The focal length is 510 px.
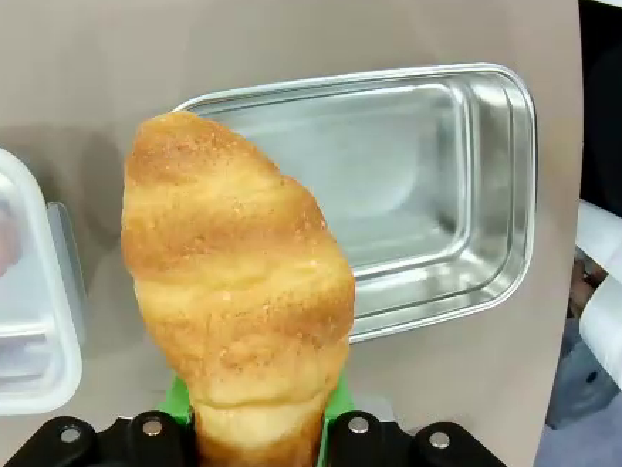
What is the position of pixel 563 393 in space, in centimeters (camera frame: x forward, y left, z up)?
(108.3, -60.3, -37.8)

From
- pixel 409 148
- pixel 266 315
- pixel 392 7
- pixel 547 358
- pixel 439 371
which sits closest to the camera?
pixel 266 315

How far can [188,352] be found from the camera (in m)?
0.104

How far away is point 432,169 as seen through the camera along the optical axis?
29.0 cm

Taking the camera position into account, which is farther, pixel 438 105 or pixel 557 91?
pixel 557 91

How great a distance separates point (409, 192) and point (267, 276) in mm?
199

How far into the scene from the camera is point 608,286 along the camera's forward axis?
17.31 inches

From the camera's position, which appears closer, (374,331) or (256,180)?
(256,180)

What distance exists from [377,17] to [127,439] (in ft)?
0.775

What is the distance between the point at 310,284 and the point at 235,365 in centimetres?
2.3

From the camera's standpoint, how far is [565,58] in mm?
290

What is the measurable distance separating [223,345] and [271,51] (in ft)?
0.613

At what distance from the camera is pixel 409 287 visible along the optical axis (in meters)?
0.284

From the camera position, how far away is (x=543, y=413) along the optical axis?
0.393 meters

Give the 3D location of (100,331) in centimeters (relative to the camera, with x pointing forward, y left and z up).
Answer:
(27.6, 12.0, -5.7)

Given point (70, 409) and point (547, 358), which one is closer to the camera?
point (70, 409)

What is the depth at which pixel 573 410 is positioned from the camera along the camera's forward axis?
1116mm

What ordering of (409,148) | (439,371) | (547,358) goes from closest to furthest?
(409,148) → (439,371) → (547,358)

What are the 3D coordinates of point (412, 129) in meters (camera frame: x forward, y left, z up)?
(0.278, -0.057, 0.057)

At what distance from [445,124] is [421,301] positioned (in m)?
0.099

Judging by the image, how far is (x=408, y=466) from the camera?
9.8cm

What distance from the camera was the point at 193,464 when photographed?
0.353ft

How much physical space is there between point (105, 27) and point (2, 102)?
0.219 feet
